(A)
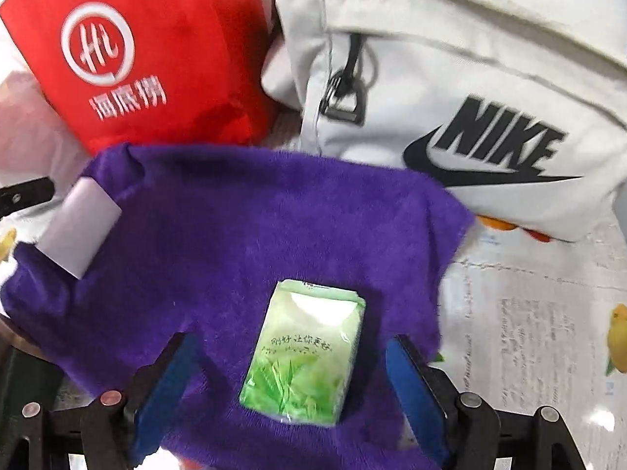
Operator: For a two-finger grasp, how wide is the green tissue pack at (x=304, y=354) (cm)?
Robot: 5.3
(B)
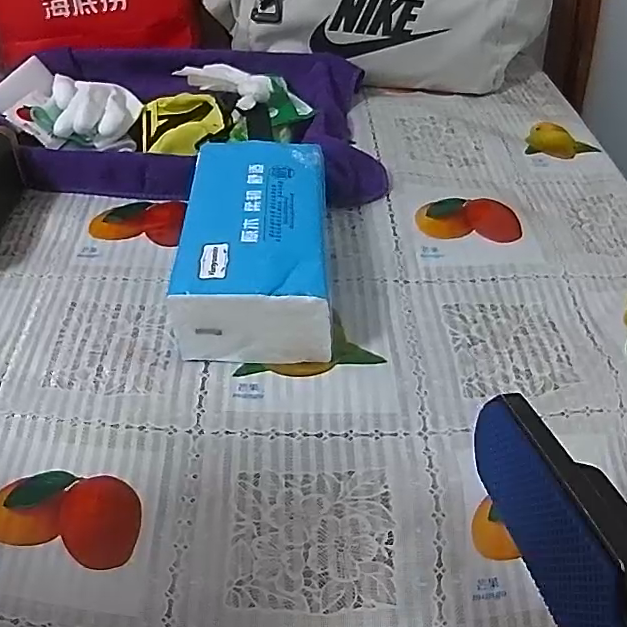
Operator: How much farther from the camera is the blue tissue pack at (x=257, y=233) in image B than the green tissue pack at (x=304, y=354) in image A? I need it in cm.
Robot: 20.3
